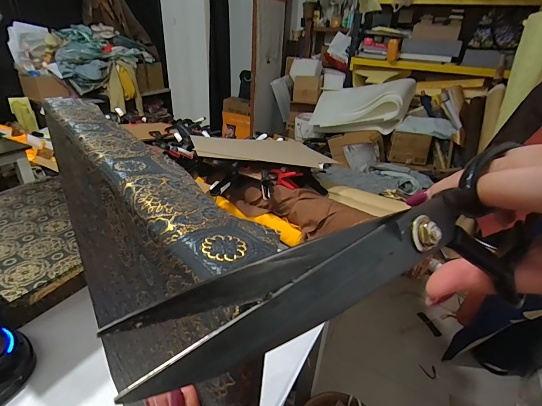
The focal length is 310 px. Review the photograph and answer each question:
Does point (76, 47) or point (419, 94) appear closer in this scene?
point (76, 47)

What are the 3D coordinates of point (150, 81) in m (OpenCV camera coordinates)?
(-0.930, -0.940, 2.380)

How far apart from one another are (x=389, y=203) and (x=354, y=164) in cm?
131.7

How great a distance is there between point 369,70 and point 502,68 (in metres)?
0.830

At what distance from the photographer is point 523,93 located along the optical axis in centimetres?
127.5

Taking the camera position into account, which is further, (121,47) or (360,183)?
(121,47)

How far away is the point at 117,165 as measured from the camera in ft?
0.584

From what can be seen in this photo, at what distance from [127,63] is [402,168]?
6.432 feet

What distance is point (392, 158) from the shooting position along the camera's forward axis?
2099 mm

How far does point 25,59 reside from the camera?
1790mm

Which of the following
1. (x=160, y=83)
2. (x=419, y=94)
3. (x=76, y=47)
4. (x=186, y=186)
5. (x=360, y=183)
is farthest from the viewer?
(x=160, y=83)

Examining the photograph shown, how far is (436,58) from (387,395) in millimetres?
2065

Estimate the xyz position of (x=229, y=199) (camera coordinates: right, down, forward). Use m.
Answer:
(-0.125, -0.011, 0.936)

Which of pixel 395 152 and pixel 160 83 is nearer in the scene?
pixel 395 152

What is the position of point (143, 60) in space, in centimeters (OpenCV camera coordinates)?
(-93.0, -103.8, 224.2)

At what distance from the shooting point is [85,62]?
78.17 inches

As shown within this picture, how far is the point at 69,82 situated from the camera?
6.258 ft

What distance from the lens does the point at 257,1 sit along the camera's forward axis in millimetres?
2327

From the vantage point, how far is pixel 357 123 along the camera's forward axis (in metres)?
2.126

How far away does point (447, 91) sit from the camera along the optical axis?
2057mm

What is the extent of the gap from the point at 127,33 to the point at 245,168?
1.953m

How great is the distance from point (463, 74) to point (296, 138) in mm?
1230

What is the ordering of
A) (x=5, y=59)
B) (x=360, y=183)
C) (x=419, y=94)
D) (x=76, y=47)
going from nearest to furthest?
(x=360, y=183) → (x=5, y=59) → (x=76, y=47) → (x=419, y=94)
